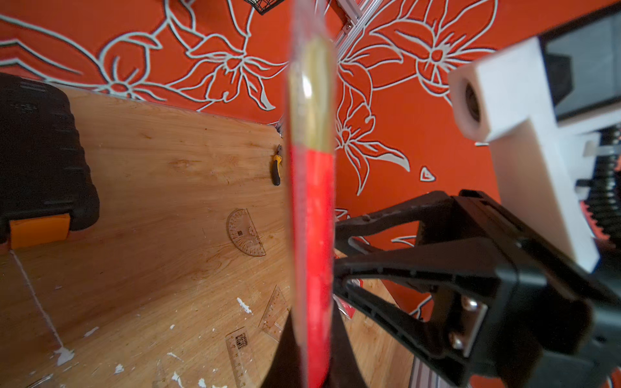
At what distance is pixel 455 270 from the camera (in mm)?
101

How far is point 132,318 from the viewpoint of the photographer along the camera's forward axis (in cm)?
23.2

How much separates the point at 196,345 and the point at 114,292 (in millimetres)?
105

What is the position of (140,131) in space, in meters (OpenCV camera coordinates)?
(-0.304, -0.092, 0.379)

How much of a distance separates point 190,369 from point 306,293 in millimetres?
268

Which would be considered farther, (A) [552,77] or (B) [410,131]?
(B) [410,131]

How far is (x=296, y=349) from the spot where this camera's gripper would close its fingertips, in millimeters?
28

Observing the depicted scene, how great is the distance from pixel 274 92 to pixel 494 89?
641 millimetres

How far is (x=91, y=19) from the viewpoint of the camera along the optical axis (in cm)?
31.5

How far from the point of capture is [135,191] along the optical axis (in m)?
0.315

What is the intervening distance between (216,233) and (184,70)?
1.097 feet

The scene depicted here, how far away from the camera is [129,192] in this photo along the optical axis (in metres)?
0.308

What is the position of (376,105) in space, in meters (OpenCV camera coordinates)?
(0.184, -0.226, 0.636)

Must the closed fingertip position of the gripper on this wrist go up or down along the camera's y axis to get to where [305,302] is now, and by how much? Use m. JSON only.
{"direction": "up", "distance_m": 0.018}

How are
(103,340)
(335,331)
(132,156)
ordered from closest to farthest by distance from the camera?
(335,331) < (103,340) < (132,156)

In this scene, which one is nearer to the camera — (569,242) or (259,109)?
(569,242)

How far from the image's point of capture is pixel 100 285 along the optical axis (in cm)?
23.2

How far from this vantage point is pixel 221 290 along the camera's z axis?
309 mm

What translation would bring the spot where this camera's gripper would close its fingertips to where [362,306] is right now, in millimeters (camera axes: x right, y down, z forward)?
(28, 14, 31)

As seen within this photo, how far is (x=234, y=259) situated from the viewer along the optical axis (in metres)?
0.351

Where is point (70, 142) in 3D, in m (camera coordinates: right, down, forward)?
(-0.274, -0.048, 0.244)

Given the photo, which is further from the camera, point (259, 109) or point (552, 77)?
point (259, 109)

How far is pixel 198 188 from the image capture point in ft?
1.278

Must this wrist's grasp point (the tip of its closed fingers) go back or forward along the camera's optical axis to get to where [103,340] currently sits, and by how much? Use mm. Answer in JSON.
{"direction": "forward", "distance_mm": 114}

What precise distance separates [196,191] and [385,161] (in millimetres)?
493

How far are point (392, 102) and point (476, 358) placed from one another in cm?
60.8

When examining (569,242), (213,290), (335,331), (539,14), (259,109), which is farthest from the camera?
(259,109)
